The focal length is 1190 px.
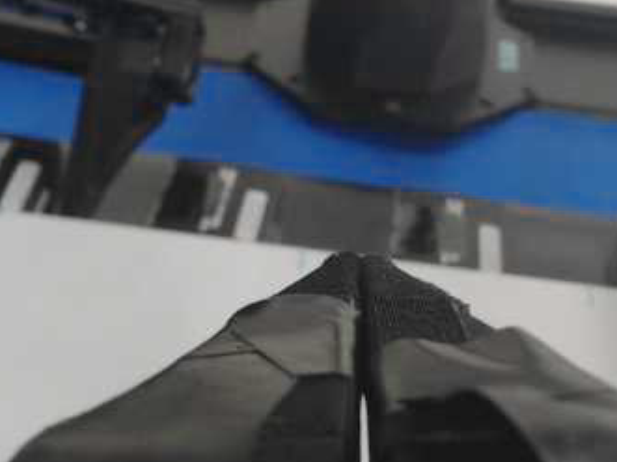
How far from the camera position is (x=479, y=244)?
19.15 inches

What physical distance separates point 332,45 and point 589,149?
173 millimetres

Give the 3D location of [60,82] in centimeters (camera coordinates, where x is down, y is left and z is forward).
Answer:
(-9.0, 15.1, 73.3)

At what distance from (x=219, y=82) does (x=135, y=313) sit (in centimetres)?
41.1

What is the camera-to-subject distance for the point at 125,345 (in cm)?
34.8

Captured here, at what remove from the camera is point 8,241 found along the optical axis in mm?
382

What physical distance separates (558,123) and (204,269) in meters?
0.433

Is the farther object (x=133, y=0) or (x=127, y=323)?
(x=133, y=0)

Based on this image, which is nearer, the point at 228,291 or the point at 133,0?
the point at 228,291

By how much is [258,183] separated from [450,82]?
0.289 m

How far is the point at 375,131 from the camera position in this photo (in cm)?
72.5

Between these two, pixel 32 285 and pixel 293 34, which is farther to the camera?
pixel 293 34

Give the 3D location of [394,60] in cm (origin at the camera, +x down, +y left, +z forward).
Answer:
(-10.5, -5.3, 72.9)

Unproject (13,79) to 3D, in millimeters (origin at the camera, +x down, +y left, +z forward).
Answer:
(-92, 178, 732)

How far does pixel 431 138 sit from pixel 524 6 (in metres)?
0.207

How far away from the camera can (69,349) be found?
346 millimetres

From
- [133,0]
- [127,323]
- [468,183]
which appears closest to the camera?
[127,323]

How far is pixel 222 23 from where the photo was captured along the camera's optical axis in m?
0.818

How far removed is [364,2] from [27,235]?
37.4 centimetres

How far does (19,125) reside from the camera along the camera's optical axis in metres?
0.691

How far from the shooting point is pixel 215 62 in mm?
771

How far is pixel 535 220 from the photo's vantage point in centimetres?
58.7

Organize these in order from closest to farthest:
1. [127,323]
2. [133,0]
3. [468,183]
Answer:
[127,323]
[133,0]
[468,183]
